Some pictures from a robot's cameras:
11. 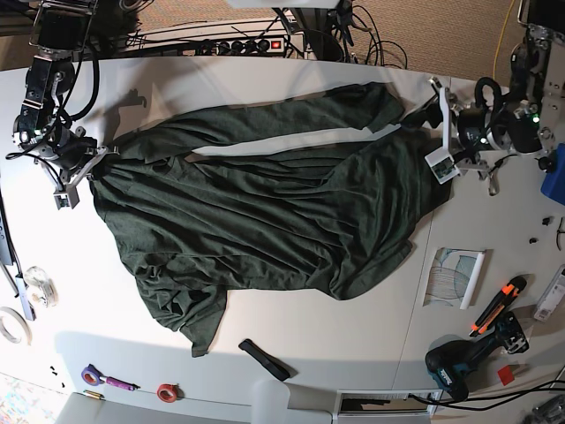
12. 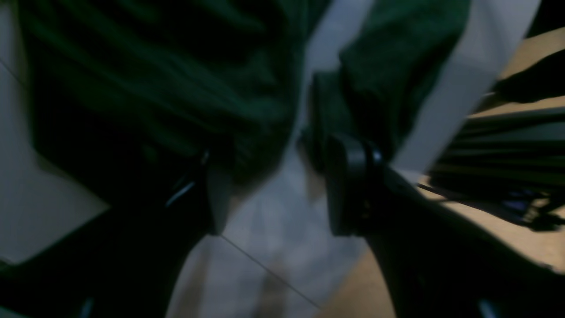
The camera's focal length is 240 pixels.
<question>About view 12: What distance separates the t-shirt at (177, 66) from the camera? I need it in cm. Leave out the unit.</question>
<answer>13.6</answer>
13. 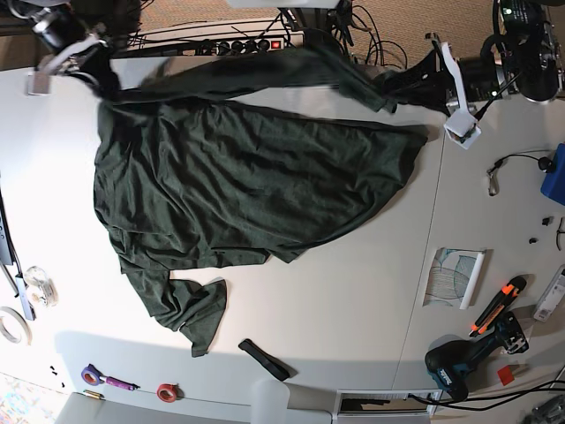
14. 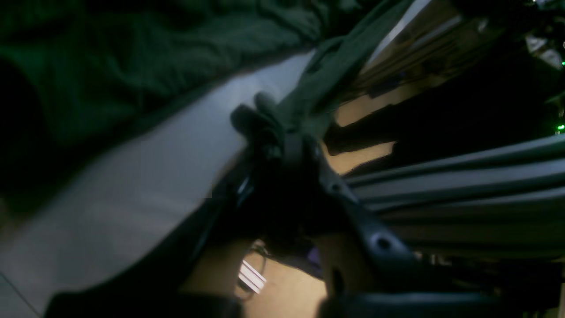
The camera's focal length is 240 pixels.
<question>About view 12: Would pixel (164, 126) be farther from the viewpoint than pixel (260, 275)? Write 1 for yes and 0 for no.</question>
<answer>0</answer>
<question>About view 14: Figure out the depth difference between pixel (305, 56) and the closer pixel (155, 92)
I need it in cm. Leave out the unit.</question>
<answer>12.1</answer>
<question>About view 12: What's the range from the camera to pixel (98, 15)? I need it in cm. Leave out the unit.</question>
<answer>12.8</answer>
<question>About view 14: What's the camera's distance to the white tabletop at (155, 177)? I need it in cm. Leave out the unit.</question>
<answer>17.9</answer>
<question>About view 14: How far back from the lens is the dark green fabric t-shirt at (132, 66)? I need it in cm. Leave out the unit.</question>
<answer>17.7</answer>
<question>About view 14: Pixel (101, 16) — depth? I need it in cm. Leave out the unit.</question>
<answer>17.3</answer>
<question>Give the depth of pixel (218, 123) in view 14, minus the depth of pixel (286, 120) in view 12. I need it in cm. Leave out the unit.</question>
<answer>6.3</answer>
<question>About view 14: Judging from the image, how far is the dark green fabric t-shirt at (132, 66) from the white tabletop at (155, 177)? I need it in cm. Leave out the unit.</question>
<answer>8.4</answer>
